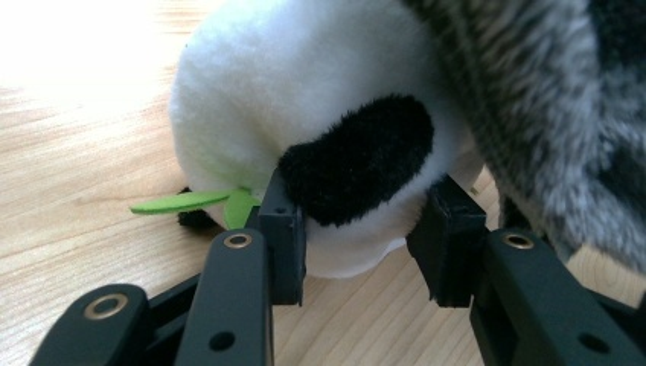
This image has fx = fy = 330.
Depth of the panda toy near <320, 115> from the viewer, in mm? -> I'd say 98 mm.
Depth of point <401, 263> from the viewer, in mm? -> I'd say 194 mm.
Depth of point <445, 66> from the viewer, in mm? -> I'd say 90 mm.
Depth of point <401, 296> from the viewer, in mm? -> I'd say 181 mm.
